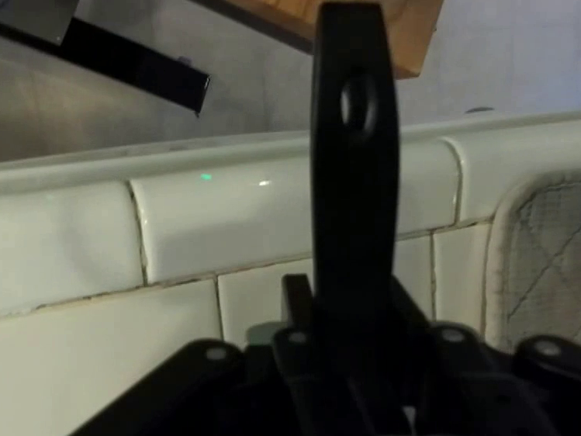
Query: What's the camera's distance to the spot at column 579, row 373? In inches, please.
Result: 5 in.
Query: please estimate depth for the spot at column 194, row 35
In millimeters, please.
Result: 1130 mm.
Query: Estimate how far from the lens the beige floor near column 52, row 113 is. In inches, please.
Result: 42 in.
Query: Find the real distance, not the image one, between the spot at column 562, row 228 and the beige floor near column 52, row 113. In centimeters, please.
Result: 98 cm.
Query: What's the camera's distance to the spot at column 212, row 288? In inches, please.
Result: 9 in.
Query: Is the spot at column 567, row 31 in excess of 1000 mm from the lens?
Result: Yep.
